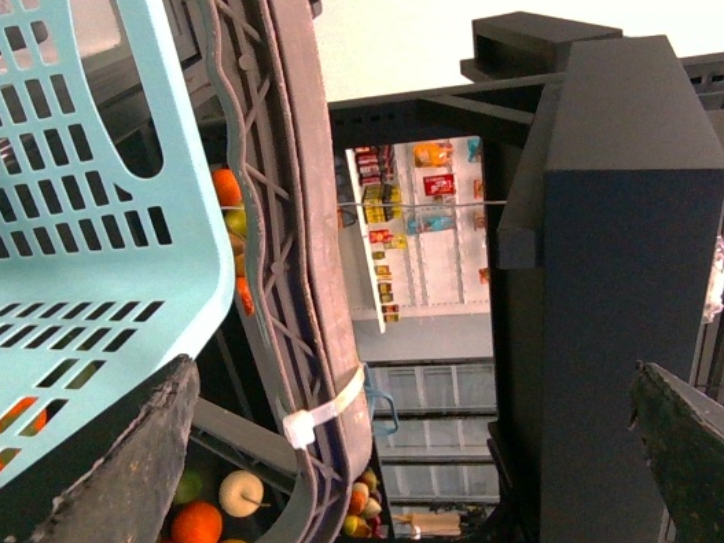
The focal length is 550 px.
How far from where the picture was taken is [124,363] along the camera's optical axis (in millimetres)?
264

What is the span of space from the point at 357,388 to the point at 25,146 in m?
0.274

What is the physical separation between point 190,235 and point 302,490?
0.204 meters

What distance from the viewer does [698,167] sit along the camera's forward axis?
12.20 inches

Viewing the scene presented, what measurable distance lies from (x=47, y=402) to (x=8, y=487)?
0.204m

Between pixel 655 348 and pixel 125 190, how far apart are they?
0.357 metres

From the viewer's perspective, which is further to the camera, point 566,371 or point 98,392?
point 566,371

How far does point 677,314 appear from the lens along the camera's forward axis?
1.171 feet

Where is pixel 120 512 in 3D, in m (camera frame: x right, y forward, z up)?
(-0.033, 0.076, -0.033)

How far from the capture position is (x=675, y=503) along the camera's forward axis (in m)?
0.088

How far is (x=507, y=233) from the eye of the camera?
14.41 inches

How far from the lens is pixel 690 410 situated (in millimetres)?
84

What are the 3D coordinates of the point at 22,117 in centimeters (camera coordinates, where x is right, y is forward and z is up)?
(-19.2, 30.6, 8.7)

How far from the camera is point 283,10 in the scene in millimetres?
112

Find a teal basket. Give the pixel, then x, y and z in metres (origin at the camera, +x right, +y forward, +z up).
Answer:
[51,201], at (-0.186, 0.326, 0.042)

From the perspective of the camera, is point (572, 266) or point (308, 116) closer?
point (308, 116)

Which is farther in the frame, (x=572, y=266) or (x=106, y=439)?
(x=572, y=266)

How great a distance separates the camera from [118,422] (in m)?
0.079
